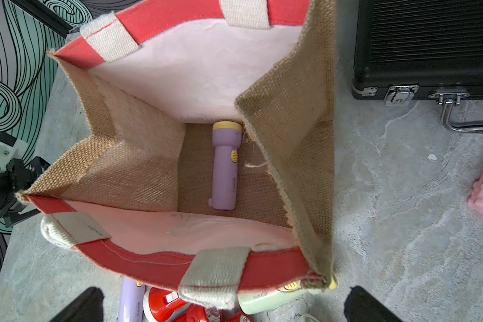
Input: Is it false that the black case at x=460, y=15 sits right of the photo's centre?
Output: no
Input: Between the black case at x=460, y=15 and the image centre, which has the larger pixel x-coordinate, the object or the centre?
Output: the object
